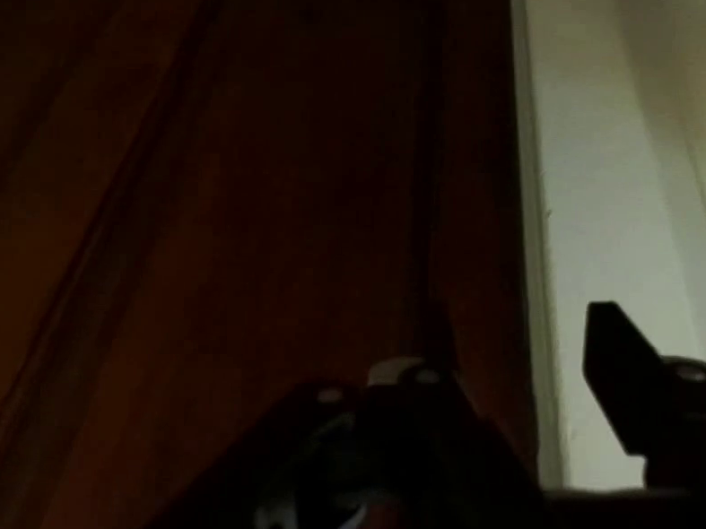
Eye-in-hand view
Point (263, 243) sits 58.6 centimetres from the camera.
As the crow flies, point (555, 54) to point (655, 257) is 27.3 centimetres.
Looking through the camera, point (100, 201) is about 60.5 centimetres away.
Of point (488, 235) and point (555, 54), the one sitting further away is point (555, 54).
